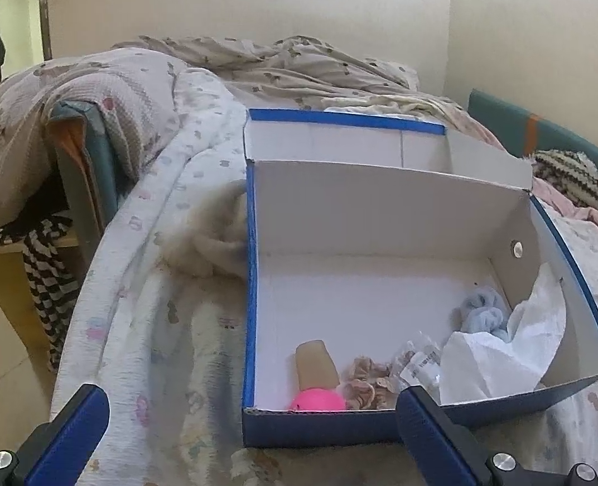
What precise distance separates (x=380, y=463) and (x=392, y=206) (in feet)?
0.83

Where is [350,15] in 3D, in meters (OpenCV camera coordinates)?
(0.301, -1.180, 1.486)

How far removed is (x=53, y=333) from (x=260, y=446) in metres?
0.69

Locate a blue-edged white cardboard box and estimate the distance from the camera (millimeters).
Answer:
[369,219], 373 millimeters

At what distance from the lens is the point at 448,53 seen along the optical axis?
1658 millimetres

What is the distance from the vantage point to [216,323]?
34.4 cm

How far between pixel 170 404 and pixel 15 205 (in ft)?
1.78

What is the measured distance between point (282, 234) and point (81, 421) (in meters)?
0.32

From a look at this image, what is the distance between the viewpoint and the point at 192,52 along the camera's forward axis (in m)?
1.32

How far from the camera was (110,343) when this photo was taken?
283 millimetres

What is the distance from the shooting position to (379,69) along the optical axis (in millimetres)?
1380

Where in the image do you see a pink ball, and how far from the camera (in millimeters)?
(314,399), 250 millimeters

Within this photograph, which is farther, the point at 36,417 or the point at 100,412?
the point at 36,417

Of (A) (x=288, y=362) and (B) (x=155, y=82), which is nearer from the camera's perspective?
(A) (x=288, y=362)

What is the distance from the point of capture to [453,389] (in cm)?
24.7

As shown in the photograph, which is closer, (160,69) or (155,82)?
(155,82)

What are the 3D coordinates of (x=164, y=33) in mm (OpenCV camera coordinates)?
(-593, -1033, 1338)

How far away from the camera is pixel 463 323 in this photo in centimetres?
32.3

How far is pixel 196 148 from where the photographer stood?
67.1 cm
